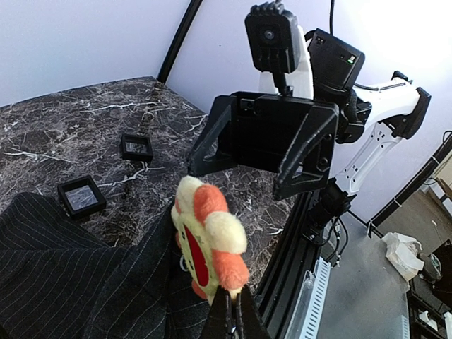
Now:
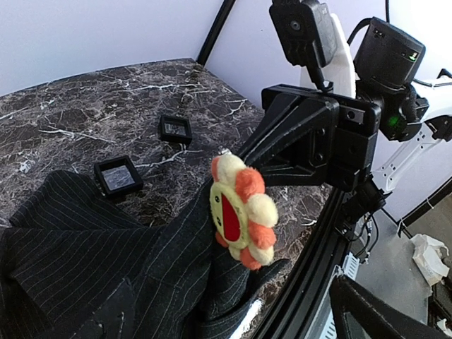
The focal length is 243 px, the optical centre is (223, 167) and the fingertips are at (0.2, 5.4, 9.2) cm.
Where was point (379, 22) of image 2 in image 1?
[322, 32]
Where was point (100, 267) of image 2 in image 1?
[64, 290]
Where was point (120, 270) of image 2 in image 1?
[84, 293]
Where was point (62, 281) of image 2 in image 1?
[29, 306]
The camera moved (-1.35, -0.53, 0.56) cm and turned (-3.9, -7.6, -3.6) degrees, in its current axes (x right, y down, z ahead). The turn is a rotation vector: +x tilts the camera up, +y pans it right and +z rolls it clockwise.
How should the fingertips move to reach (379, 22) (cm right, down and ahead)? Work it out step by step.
Same point in image 1: (322, 32)
Lens distortion: too large to triangulate
Depth ≈ 15.7 cm
Right of the camera ≈ 13.9 cm
Down from the camera ≈ -12.9 cm
Offset = (right, down, depth) - fingertips = (13.9, -12.9, 15.7) - (0.2, 5.4, 9.2) = (13.7, -18.3, 6.5) cm
Between the fingers? no
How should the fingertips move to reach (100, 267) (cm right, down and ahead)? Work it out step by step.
Same point in image 1: (64, 290)
Lens distortion: too large to triangulate
Depth ≈ 25.7 cm
Right of the camera ≈ -15.2 cm
Down from the camera ≈ 12.4 cm
Offset = (right, down, depth) - fingertips = (-15.2, 12.4, 25.7) - (0.2, 5.4, 9.2) = (-15.4, 7.0, 16.5) cm
Between the fingers? no
